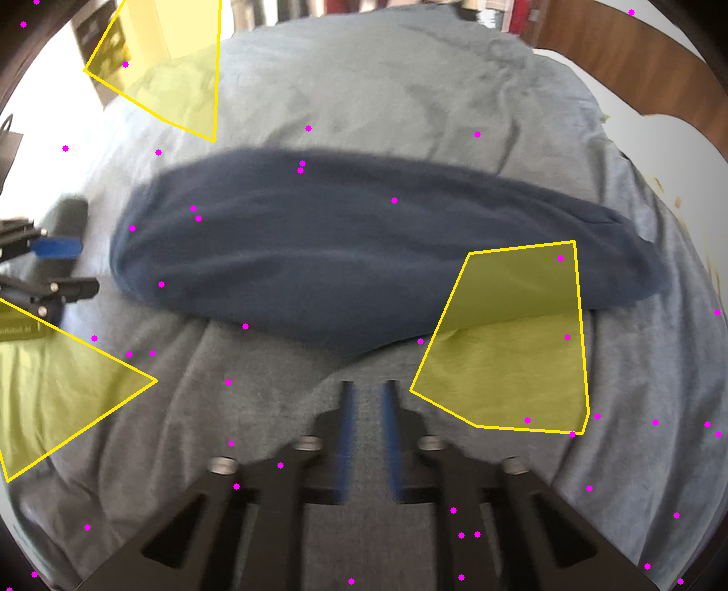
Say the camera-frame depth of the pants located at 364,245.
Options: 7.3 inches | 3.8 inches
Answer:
7.3 inches
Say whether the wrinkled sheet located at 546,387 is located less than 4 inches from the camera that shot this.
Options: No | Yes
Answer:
No
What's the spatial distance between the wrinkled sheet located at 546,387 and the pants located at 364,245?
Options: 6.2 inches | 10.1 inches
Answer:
6.2 inches
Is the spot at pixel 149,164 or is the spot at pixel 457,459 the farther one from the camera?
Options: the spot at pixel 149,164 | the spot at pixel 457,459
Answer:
the spot at pixel 149,164
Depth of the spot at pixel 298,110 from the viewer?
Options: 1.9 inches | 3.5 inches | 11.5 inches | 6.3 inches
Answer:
11.5 inches
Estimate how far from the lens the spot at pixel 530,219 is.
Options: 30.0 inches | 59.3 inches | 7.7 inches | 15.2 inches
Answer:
7.7 inches
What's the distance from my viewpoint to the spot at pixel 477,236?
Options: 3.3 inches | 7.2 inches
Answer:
7.2 inches
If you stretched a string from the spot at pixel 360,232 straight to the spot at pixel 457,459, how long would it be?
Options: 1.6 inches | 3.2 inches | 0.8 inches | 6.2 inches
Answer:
6.2 inches
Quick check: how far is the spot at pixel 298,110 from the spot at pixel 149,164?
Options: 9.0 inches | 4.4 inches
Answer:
9.0 inches
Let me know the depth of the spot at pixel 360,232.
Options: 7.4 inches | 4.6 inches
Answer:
7.4 inches
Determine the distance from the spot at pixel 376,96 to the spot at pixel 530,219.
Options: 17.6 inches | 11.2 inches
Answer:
11.2 inches
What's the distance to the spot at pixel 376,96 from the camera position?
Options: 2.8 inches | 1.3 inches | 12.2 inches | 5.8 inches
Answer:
12.2 inches
